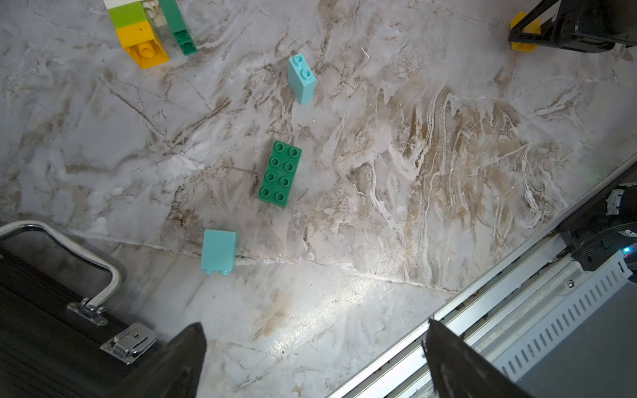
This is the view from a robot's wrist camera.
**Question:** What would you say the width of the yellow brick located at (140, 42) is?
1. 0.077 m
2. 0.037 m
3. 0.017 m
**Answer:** 2

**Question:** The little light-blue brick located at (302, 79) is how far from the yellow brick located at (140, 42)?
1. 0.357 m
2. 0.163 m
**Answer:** 2

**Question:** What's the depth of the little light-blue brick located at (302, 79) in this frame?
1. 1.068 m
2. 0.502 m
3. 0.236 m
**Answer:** 3

